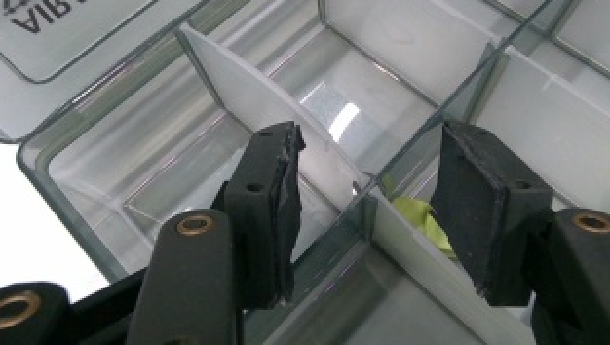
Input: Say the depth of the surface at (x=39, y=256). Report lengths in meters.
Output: approximately 0.137 m
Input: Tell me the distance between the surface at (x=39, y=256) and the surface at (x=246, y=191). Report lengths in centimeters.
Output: approximately 10.3 cm
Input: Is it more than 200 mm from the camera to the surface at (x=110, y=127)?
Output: no
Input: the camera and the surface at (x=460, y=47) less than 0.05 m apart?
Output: no
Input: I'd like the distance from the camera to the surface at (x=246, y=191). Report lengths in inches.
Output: approximately 2.6 in
